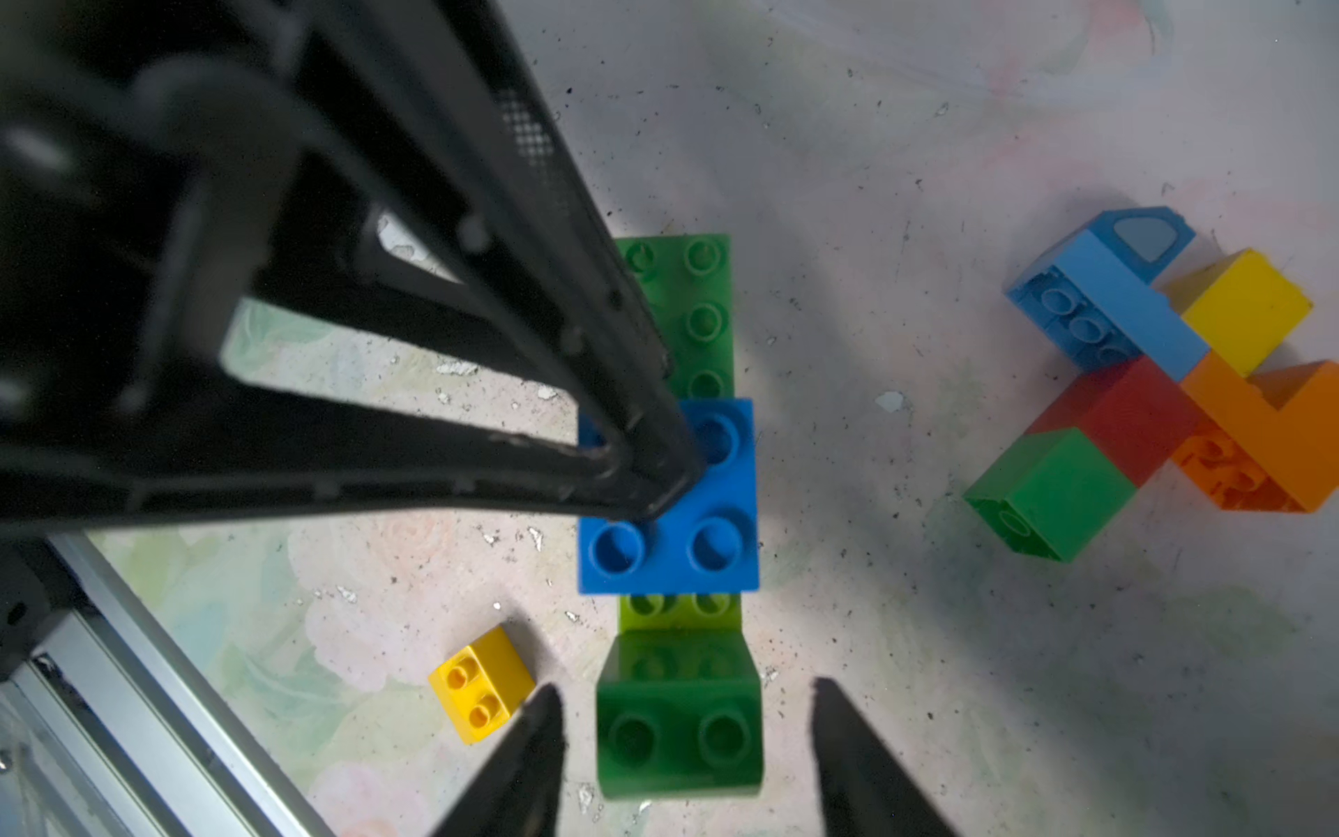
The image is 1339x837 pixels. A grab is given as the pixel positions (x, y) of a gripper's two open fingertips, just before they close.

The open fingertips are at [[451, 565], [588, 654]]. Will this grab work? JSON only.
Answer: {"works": false, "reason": "slips"}

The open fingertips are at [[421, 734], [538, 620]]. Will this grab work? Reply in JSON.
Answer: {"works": true}

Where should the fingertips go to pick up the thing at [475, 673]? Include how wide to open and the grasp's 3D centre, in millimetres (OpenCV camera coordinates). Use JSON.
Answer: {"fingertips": [[433, 719], [532, 644]], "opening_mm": 52, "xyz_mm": [-85, 102, 207]}

